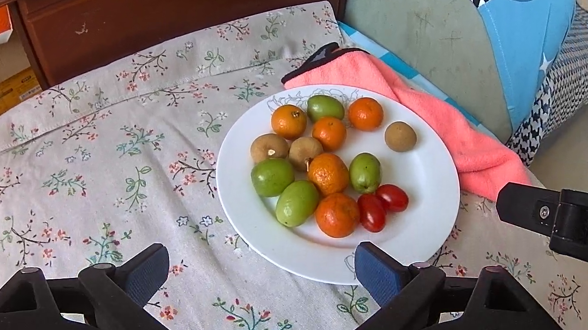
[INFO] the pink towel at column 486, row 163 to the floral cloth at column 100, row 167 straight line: 14.0 inches
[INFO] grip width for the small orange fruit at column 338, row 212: 1.2 inches
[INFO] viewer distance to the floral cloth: 11.2 inches
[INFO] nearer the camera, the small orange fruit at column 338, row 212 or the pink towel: the small orange fruit
